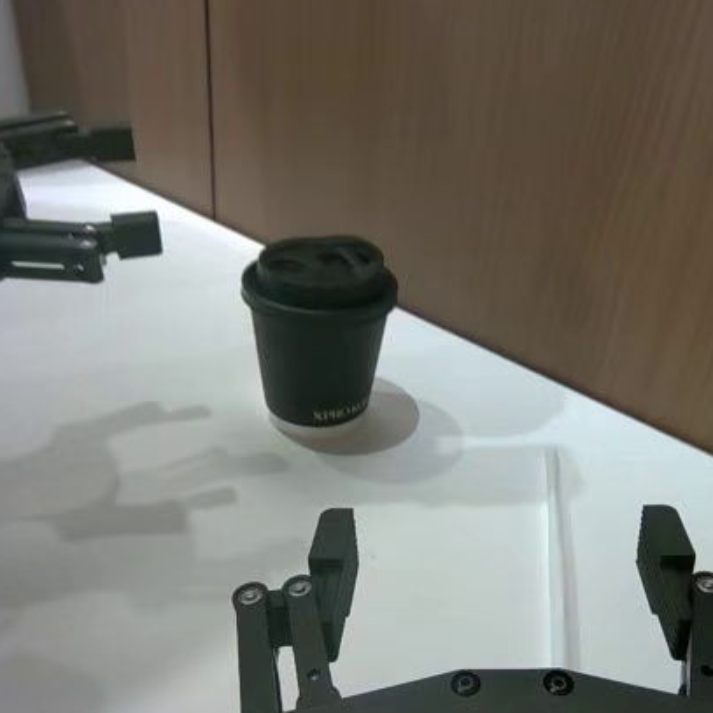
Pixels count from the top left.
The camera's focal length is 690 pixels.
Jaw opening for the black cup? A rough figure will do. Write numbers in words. seven centimetres
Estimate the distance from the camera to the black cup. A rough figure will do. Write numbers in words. thirty-seven centimetres
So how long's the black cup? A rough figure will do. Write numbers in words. eleven centimetres
